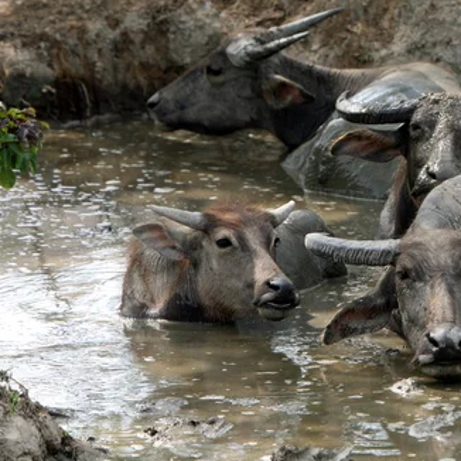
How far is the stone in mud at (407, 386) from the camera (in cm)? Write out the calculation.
Edges: (389, 389), (422, 382)
Real size ~ 16.1 cm
Size in pixels = sqrt((422 - 389)**2 + (389 - 382)**2) = 34 px
Focal length ~ 3320 px
Distance from the camera = focal length * real size / size in pixels = 3320 * 16.1 / 34 = 1572.1 cm
